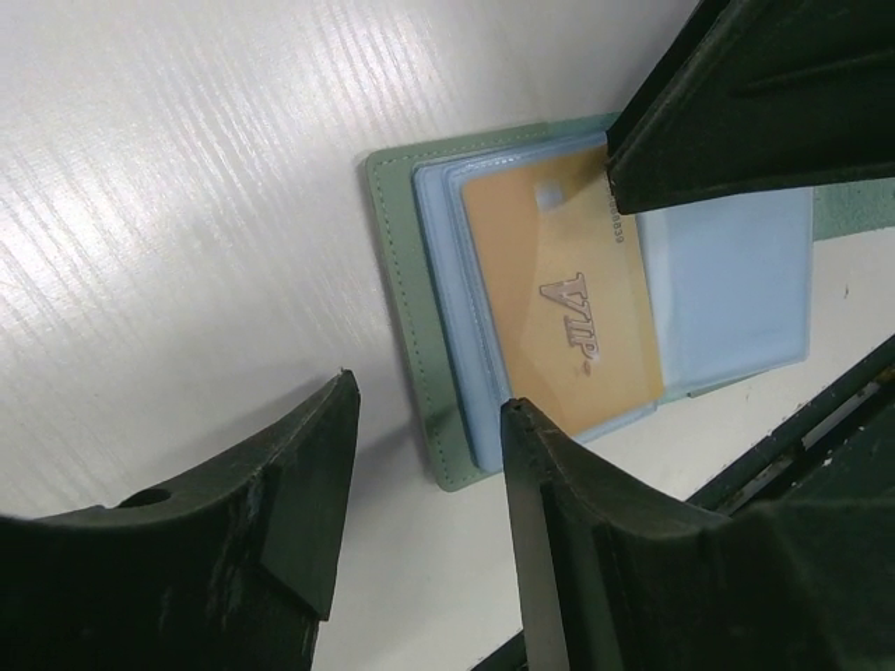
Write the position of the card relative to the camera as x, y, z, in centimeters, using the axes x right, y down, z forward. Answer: 3.3, -2.4, 16.6
